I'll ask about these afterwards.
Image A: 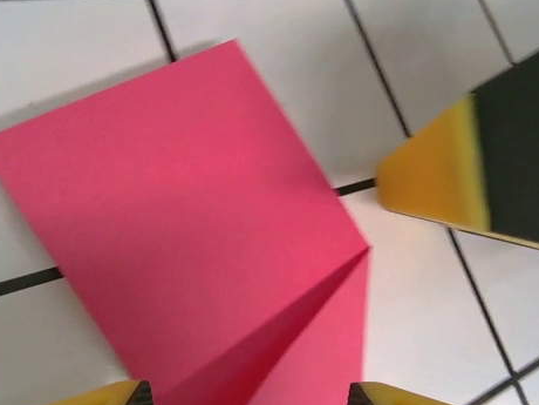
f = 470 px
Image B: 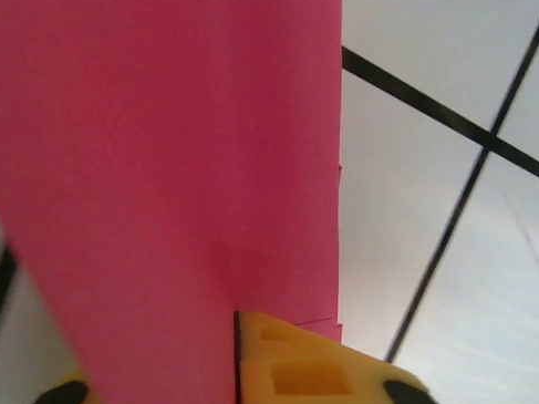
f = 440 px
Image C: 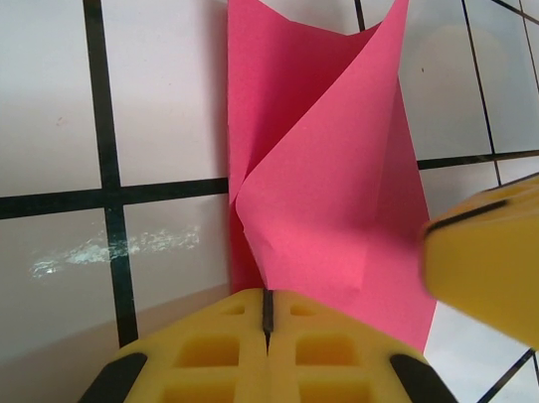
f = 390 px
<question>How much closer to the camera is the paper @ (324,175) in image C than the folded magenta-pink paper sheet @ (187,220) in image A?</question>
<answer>48 mm</answer>
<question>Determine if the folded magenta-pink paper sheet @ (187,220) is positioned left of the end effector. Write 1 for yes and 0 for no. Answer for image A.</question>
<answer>1</answer>
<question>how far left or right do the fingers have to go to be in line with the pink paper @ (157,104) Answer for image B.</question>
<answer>left: 14 mm</answer>
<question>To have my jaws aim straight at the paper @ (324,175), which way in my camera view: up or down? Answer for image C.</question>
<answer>up</answer>
